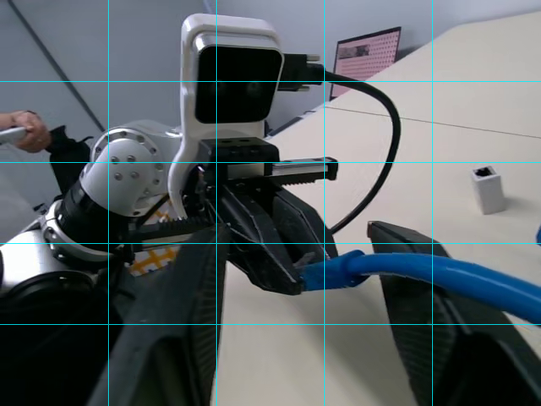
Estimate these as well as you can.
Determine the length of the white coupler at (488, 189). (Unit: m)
About 0.036 meters
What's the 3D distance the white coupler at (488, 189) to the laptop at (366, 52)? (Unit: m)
About 0.776 meters
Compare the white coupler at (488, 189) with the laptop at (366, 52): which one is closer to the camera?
The white coupler
